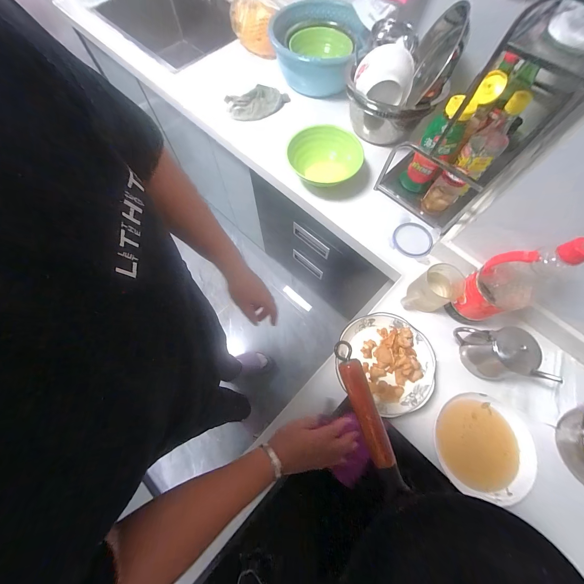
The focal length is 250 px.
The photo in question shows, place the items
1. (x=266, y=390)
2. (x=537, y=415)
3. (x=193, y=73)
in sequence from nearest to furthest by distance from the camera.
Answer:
1. (x=537, y=415)
2. (x=193, y=73)
3. (x=266, y=390)

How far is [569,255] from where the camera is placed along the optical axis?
350 mm

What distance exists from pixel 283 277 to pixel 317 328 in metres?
0.360

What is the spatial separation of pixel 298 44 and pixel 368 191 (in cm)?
58.6

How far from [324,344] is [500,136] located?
1058mm

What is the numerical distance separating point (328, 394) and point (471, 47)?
3.181ft

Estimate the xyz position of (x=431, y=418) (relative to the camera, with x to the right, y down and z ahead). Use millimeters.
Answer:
(282, 256, 504)

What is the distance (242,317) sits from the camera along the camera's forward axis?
1385mm

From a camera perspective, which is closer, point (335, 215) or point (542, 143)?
point (542, 143)

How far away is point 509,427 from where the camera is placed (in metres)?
0.477

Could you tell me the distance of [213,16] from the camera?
1138mm

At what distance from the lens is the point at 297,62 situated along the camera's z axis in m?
0.712

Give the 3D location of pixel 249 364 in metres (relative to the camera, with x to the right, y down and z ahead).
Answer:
(-0.219, 0.371, 1.269)

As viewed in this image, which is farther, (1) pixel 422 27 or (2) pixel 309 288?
(2) pixel 309 288

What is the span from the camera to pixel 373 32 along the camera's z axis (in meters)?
0.646

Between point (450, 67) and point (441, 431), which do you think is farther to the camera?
point (450, 67)

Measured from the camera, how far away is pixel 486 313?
48.9 centimetres

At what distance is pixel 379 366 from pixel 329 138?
601 millimetres

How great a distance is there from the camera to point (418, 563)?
490 mm

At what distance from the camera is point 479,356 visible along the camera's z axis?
19.40 inches

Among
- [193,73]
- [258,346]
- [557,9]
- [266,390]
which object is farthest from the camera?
[258,346]

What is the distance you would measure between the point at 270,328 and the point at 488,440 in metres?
1.081

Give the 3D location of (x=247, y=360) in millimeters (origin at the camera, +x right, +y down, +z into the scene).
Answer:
(-230, 352, 1271)
